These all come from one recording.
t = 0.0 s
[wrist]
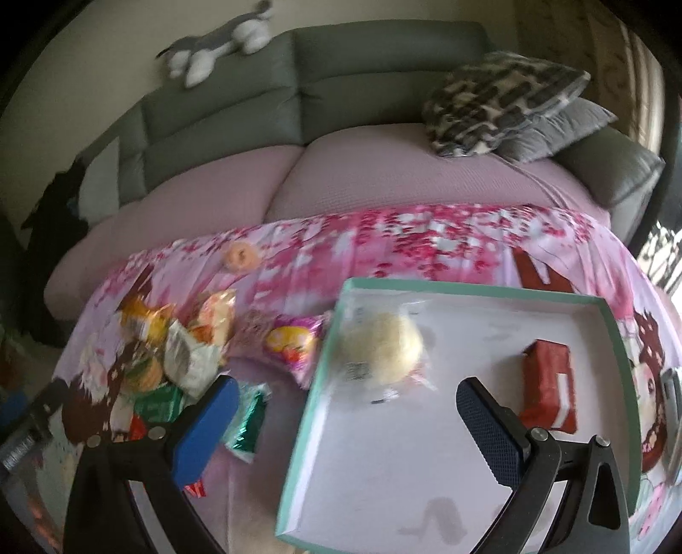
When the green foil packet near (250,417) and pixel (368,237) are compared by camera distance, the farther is pixel (368,237).
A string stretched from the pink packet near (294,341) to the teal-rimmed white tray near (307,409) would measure 5.5 cm.
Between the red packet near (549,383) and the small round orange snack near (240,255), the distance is 36.3 cm.
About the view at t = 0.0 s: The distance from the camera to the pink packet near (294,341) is 20.3 cm.
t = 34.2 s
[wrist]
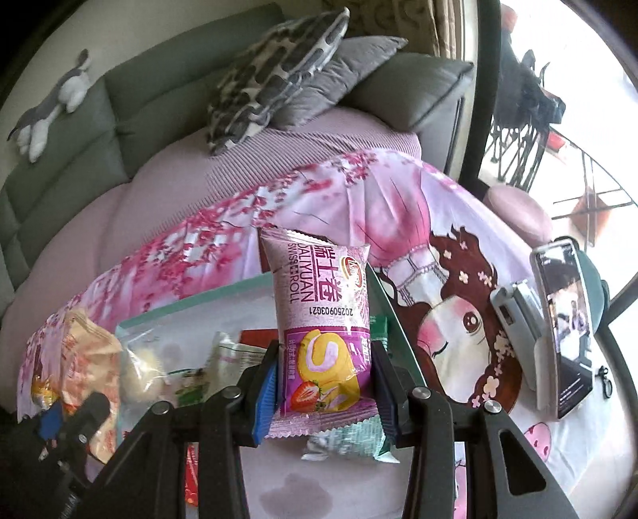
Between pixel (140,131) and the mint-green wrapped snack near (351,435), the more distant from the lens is pixel (140,131).
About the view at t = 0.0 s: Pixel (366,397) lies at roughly 20.3 cm from the camera.
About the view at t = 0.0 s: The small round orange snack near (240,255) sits 32.1 cm from the camera.
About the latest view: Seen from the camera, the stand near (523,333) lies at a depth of 17.5 cm.
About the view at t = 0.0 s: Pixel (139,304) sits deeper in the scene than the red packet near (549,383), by 11.1 cm.
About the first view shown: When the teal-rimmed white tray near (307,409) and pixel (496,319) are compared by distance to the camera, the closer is the teal-rimmed white tray near (307,409).
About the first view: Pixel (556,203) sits 36.9 cm from the camera.
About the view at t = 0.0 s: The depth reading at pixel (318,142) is 71.6 cm.
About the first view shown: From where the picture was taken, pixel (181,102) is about 69.8 cm away.
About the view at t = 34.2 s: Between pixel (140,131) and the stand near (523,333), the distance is 111.1 cm.
